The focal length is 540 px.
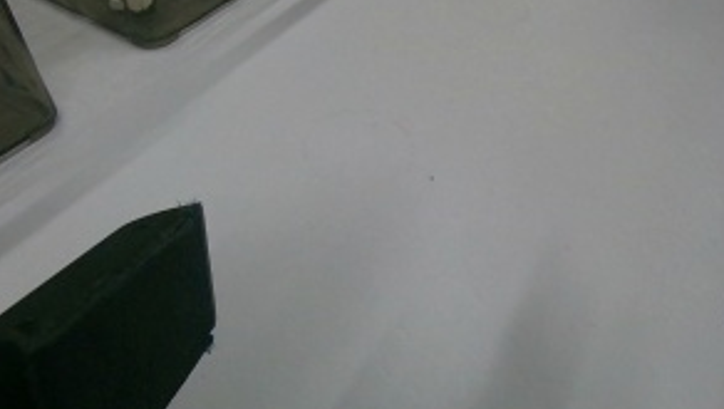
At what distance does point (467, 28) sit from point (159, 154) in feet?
0.478

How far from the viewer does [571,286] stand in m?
0.163

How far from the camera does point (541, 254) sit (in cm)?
17.0

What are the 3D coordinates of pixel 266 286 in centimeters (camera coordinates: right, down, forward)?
(-2.7, 2.3, 16.0)

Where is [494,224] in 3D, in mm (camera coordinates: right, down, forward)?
(45, 7, 177)

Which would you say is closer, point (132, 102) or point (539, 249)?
point (539, 249)

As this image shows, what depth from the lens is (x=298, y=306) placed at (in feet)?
0.512

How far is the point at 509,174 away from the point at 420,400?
0.088 m

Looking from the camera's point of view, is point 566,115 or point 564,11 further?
point 564,11

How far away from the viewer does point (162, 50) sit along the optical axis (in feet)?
0.733

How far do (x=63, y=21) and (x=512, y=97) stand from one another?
18.6 cm

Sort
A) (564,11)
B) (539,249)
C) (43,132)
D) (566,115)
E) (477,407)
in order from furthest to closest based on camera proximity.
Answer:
(564,11)
(566,115)
(43,132)
(539,249)
(477,407)

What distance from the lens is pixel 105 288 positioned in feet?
0.215

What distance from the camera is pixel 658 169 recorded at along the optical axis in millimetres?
195

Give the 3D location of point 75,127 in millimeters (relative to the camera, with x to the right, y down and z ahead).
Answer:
(-97, -27, 195)

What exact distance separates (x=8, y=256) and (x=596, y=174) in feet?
0.623

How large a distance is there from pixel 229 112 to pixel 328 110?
0.036 meters

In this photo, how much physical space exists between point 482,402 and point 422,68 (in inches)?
5.49

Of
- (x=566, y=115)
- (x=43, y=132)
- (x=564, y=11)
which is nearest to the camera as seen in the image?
(x=43, y=132)

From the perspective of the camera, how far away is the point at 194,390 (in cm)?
14.1

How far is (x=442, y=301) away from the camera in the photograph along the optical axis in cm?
15.8

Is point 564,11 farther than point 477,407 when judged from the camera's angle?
Yes

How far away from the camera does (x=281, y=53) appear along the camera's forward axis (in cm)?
22.6
